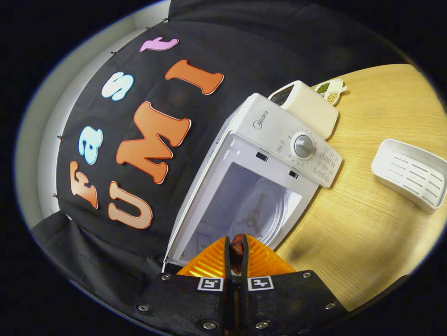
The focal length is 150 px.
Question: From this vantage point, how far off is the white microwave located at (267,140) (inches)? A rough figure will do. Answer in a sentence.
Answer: As far as I can tell, the white microwave located at (267,140) is 8 inches from the camera.

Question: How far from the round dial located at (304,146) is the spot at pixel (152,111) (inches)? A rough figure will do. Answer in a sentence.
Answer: The segment joining the spot at pixel (152,111) and the round dial located at (304,146) has a length of 26 inches.

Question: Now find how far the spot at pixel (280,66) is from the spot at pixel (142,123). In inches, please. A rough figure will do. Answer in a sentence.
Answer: The spot at pixel (142,123) and the spot at pixel (280,66) are 30 inches apart.

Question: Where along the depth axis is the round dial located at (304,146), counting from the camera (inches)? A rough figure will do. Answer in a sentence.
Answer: Measured from the camera, the round dial located at (304,146) is 8 inches away.

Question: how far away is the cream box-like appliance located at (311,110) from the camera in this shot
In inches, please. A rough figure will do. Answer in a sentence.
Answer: The z-distance from the camera to the cream box-like appliance located at (311,110) is 11 inches.

